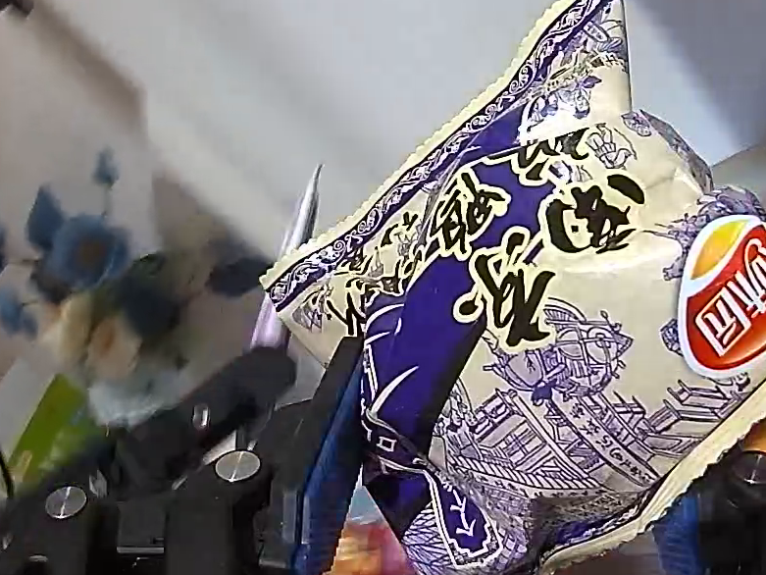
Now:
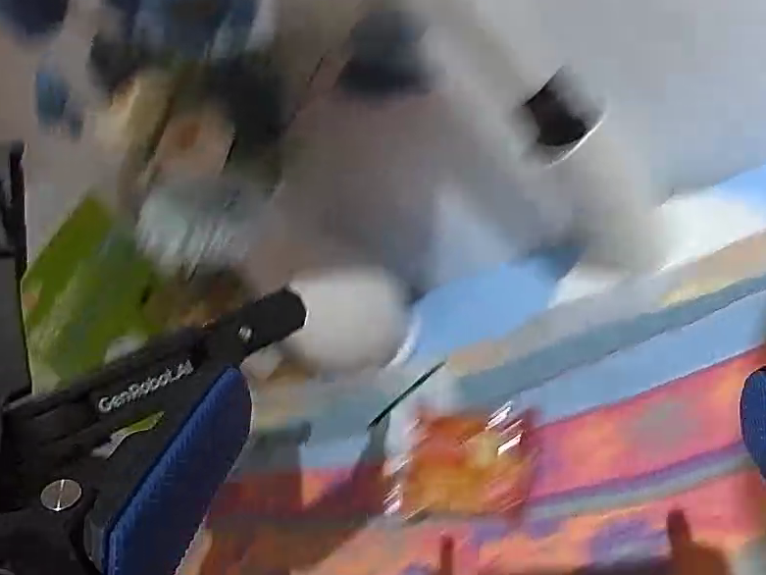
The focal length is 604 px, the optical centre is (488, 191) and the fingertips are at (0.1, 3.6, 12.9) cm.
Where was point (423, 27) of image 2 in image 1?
[258, 236]
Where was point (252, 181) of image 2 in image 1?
[159, 369]
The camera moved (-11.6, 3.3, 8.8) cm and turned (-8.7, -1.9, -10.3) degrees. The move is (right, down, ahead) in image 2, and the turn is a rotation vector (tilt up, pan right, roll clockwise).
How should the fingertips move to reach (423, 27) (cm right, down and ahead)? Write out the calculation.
Match in image 1: (258, 236)
Lens distortion: too large to triangulate
Depth by eye ~ 35.2 cm
Right of the camera ~ -4.0 cm
Down from the camera ~ -9.8 cm
From the fingertips = (right, down, depth) - fingertips = (-4.0, -9.8, 35.2) - (0.1, 3.6, 12.9) = (-4.1, -13.4, 22.3) cm
Between the fingers? no
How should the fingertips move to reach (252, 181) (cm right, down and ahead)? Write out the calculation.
Match in image 1: (159, 369)
Lens distortion: too large to triangulate
Depth by eye ~ 34.4 cm
Right of the camera ~ -14.2 cm
Down from the camera ~ -0.6 cm
From the fingertips = (right, down, depth) - fingertips = (-14.2, -0.6, 34.4) - (0.1, 3.6, 12.9) = (-14.3, -4.2, 21.5) cm
Between the fingers? no
